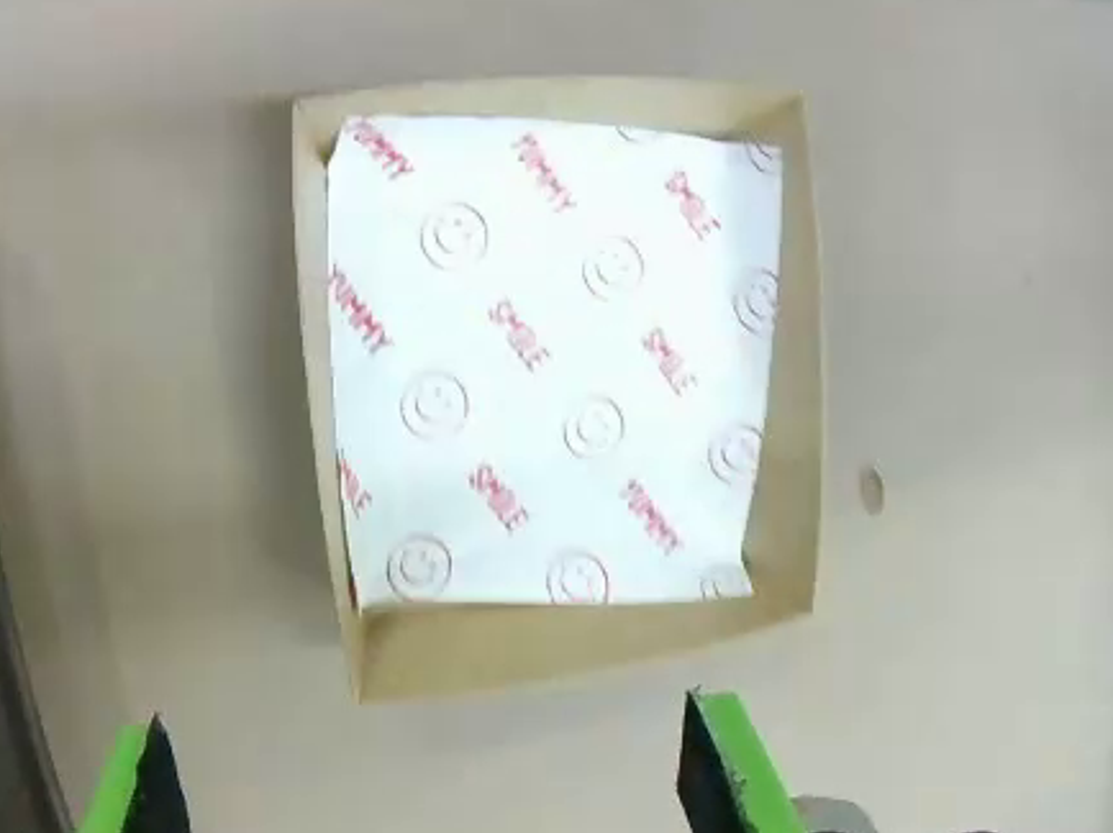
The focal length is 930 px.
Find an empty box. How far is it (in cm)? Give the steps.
Location: (555, 380)
Edges: (541, 80), (593, 670)
Apparent span = √((593 - 541)² + (670 - 80)²) = 592 px
Physical span ≈ 14.9 cm
Depth = focal length × physical span / apparent span = 930 × 14.9 / 592 = 23.4 cm
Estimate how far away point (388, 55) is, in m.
0.228
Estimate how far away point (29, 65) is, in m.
0.207
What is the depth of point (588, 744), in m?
0.277
